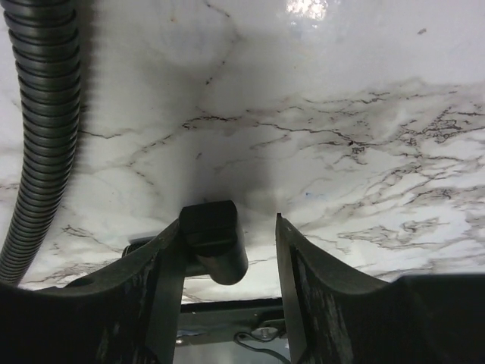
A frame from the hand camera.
Input: sideways move needed to align with the ribbed black hose located at <42, 26>?
Output: left by 1.6 inches
Input: What depth does the camera see the ribbed black hose located at <42, 26> at?
Output: 2.6 inches
